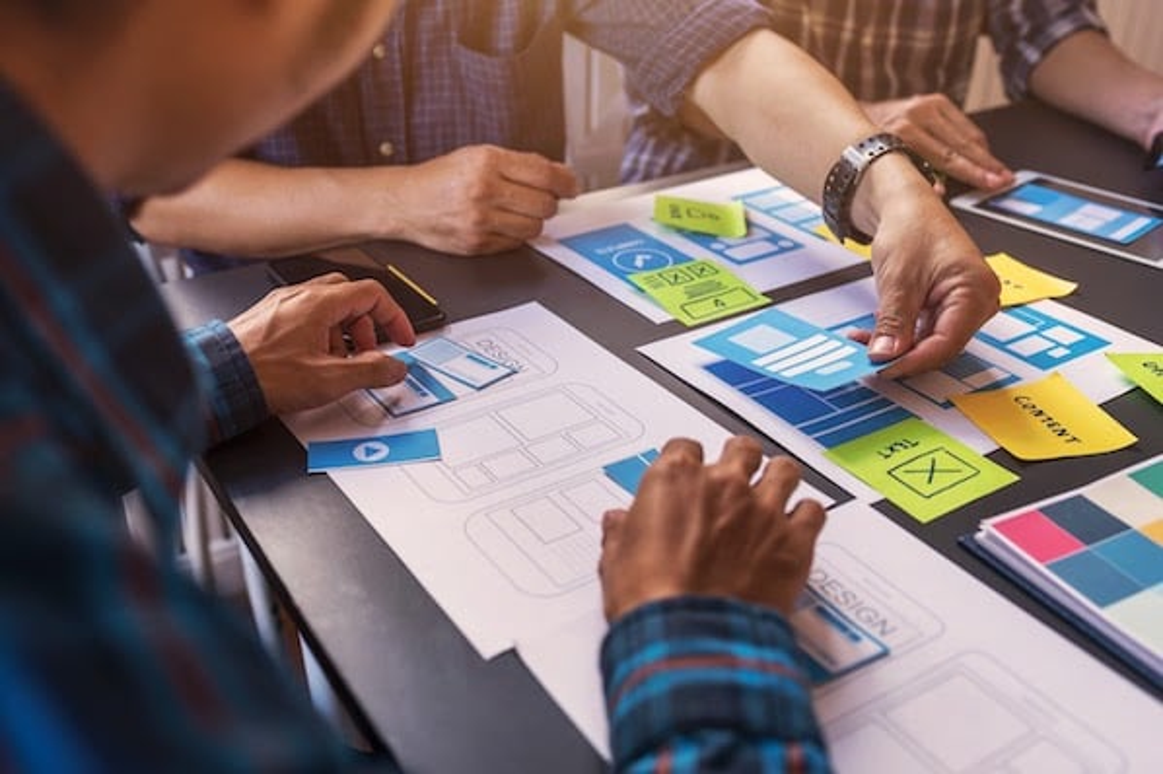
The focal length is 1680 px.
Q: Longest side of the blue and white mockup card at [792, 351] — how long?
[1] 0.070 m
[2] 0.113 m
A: 2
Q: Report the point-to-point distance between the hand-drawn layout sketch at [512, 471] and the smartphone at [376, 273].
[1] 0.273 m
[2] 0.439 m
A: 1
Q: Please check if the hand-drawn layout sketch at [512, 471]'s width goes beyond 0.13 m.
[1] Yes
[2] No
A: 1
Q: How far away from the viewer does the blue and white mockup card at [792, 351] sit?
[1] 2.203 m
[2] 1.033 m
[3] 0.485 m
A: 2
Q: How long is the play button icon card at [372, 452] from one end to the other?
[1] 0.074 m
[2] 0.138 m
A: 1
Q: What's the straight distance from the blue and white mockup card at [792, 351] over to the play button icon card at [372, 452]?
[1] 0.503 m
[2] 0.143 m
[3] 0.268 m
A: 3
